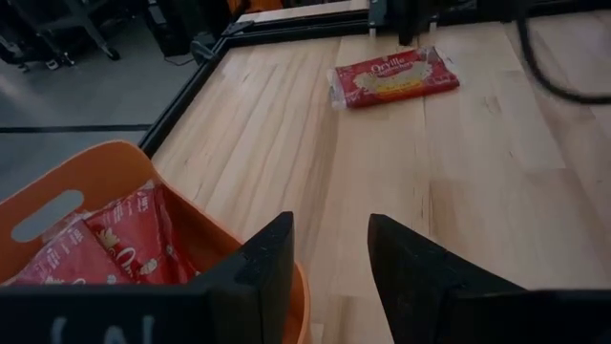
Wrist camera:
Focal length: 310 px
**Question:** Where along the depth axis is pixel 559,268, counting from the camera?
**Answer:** Estimated at 25.5 cm.

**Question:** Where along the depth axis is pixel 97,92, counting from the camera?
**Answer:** Estimated at 291.9 cm.

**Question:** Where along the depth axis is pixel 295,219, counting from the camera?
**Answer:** Estimated at 33.8 cm.

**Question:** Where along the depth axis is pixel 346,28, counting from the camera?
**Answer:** Estimated at 61.9 cm.

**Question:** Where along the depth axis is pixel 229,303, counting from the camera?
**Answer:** Estimated at 4.3 cm.

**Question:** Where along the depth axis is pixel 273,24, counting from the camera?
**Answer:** Estimated at 69.4 cm.

